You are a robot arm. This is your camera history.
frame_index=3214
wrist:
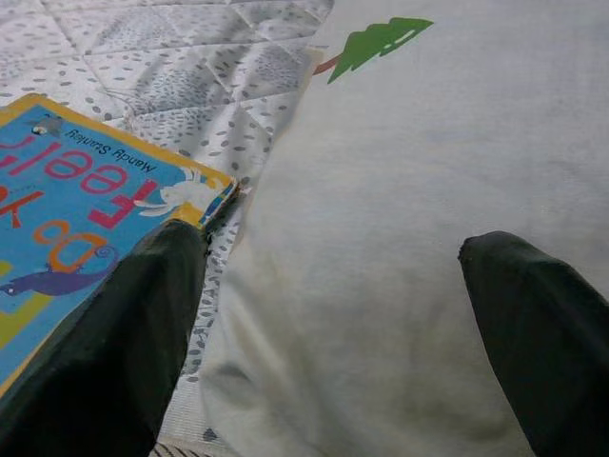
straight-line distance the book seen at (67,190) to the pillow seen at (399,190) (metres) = 0.199
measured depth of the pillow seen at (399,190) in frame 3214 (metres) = 0.118
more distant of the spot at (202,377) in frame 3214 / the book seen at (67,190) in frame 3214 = book seen at (67,190) in frame 3214
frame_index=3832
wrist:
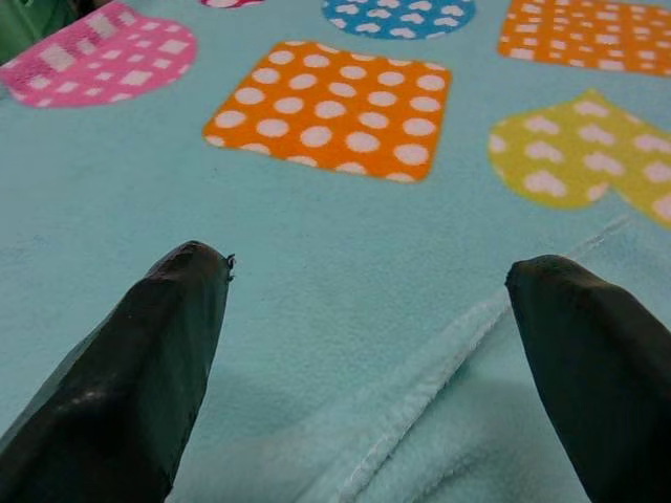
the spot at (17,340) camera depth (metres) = 0.158
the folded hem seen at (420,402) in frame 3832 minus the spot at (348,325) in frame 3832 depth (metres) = -0.029
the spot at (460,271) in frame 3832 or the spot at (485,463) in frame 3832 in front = spot at (485,463) in frame 3832
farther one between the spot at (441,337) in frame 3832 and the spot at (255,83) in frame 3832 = spot at (255,83) in frame 3832
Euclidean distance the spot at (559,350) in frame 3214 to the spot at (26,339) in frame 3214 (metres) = 0.192
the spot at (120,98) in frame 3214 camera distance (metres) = 0.306
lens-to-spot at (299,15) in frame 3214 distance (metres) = 0.491
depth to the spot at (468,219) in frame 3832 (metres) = 0.202
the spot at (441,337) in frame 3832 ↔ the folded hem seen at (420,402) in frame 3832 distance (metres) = 0.030
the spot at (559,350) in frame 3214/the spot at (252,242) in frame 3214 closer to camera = spot at (559,350) in frame 3214
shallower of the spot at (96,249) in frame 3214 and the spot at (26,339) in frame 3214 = spot at (26,339) in frame 3214
